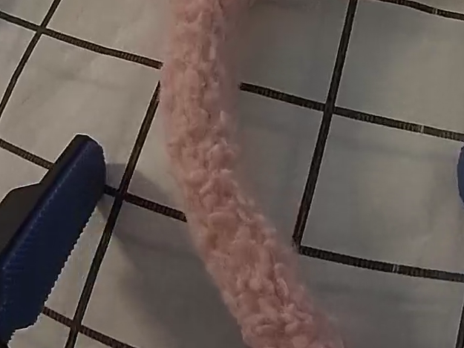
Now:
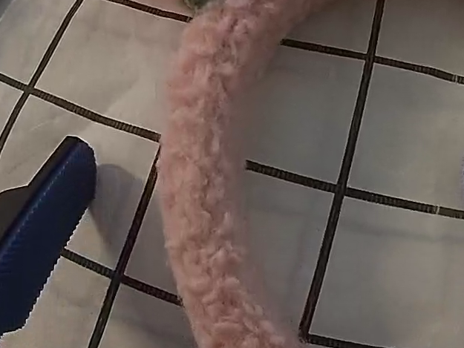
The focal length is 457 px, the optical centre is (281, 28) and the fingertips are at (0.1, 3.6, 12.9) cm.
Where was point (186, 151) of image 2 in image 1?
[186, 58]
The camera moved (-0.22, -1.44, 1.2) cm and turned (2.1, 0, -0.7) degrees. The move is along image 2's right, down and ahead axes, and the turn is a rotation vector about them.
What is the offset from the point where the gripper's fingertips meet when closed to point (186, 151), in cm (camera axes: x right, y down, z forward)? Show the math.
In image 1: (186, 58)
Lens distortion: small
Without the rotation = (186, 58) rotated by (-2.1, 0, 0.7) degrees = (185, 74)
Disparity in y = 74 - 151 = -77 px
Pixels from centre = 74 - 28 = 46 px
Depth = (focal length * move down - pixels from centre * move ahead) / disparity = (457 * (-1.44) - 46 * 1.2) / (-77) = (-658.08 - 55.2) / (-77) = -713.28 / (-77) = 9.3 cm
Right of the camera = (x - centre x) * depth / focal length = (186 - 281) * 9.3 / 457 = -1.9 cm
Down from the camera = (y - centre y) * depth / focal length = (151 - 28) * 9.3 / 457 = 2.5 cm
From the fingertips = (right, down, depth) - fingertips = (-1.9, 2.5, 9.3) - (0.1, 3.6, 12.9) = (-2.0, -1.1, -3.6) cm
Between the fingers? no
